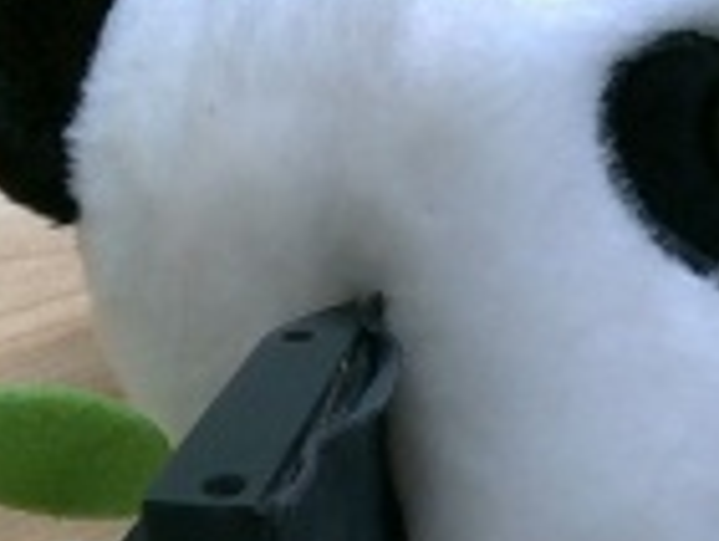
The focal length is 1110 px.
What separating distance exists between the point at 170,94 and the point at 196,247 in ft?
0.059

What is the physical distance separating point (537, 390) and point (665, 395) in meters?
0.012

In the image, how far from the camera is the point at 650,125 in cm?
9.7

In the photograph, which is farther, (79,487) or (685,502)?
(79,487)

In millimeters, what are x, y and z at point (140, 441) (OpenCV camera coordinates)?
(-23, 19, 127)

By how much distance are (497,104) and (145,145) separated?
0.151 feet

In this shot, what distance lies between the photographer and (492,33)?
3.88 inches

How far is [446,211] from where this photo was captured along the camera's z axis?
10.2 centimetres

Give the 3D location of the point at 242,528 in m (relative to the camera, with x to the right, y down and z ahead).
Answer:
(-0.007, 0.016, 0.070)

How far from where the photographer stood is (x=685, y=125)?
97 millimetres

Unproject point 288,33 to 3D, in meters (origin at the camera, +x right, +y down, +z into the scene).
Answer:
(-0.006, -0.023, 0.114)

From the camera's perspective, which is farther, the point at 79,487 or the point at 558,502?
the point at 79,487

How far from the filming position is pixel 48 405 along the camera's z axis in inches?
5.26

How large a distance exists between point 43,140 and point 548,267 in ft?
0.244

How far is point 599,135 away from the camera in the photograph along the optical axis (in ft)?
0.317

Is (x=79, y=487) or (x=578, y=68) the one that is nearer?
(x=578, y=68)

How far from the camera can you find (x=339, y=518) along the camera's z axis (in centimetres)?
8.1

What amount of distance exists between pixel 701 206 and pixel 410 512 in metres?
0.037

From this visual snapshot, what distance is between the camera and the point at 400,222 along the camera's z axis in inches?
3.99

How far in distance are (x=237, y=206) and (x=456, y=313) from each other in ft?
0.092

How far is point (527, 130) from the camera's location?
98mm
